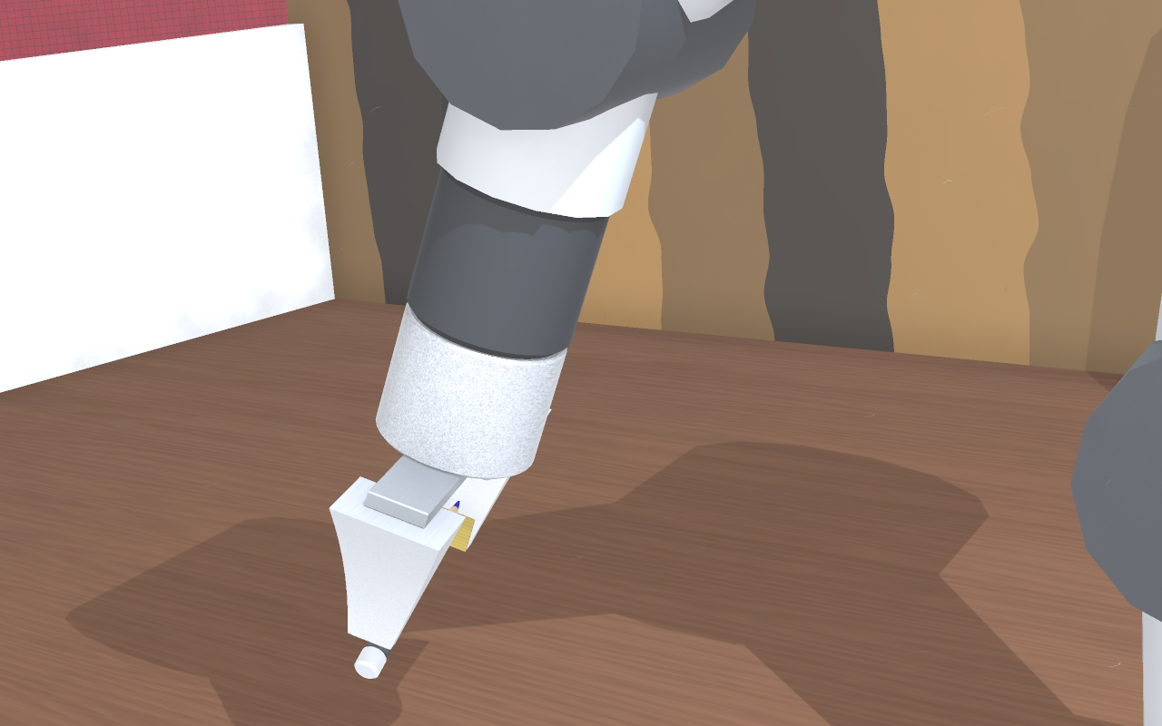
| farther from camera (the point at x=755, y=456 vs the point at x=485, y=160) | The point at x=755, y=456 |
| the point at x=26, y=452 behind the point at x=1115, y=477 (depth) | 30.6 inches |
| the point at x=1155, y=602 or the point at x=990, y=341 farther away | The point at x=990, y=341 |
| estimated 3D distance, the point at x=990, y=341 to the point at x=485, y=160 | 30.8 inches |
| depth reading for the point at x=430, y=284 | 25.1 inches |
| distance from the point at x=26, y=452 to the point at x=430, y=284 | 29.3 inches |
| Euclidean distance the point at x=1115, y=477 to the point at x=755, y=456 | 24.8 inches |
